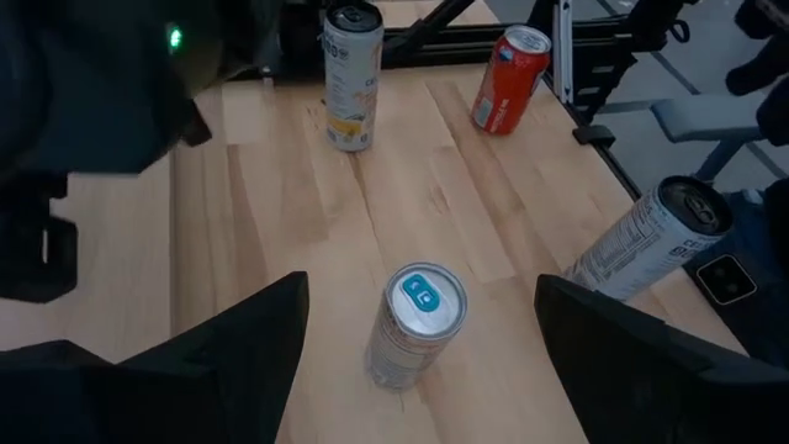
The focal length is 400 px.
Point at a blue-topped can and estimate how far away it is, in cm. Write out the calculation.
Position in the image: (423, 304)
Edges: (378, 315), (448, 338)
Size in the image = √((448 - 378)² + (338 - 315)²) = 74 px
Real size ≈ 4.6 cm
Distance from the camera = focal length · real size / size in the image = 400 · 4.6 / 74 = 24.9 cm
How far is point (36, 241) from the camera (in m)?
0.157
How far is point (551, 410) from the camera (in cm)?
34.6
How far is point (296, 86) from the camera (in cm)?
54.3
